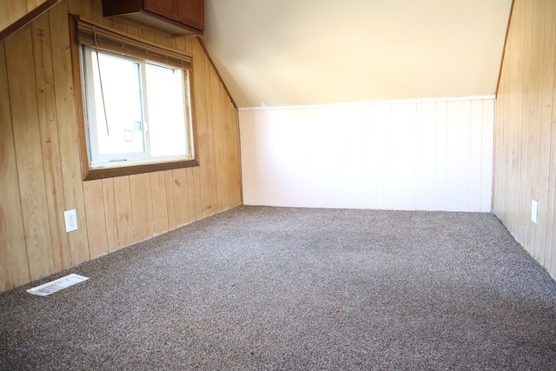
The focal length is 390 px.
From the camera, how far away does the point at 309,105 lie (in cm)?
415

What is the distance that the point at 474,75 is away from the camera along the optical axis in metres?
3.45

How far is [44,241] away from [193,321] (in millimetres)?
1182

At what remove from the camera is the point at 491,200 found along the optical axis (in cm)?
370

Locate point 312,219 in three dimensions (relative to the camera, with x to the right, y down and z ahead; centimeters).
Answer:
(32, 32, 364)

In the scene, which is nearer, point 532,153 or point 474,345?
point 474,345

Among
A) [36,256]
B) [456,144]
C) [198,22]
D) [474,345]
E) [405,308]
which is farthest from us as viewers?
[456,144]

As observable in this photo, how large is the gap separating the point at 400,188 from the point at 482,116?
1015 mm

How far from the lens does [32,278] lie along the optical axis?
2162 millimetres

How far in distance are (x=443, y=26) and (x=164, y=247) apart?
273cm

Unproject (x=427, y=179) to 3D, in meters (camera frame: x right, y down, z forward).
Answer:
(1.50, -0.06, 3.87)

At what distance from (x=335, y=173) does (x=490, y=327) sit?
275cm

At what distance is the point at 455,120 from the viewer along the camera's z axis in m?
3.73

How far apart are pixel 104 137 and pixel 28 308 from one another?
1.28m

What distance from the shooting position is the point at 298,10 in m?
3.12

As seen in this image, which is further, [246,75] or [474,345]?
[246,75]

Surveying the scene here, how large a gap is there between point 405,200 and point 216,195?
6.38ft

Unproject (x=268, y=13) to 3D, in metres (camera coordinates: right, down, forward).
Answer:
(-0.08, -1.43, 3.20)

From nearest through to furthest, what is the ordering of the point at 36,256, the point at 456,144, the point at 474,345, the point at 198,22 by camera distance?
the point at 474,345
the point at 36,256
the point at 198,22
the point at 456,144

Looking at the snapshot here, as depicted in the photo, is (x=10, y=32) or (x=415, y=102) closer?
(x=10, y=32)

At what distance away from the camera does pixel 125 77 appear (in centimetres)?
293

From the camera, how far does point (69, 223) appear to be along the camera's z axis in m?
2.38

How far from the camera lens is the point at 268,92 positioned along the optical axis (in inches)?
162
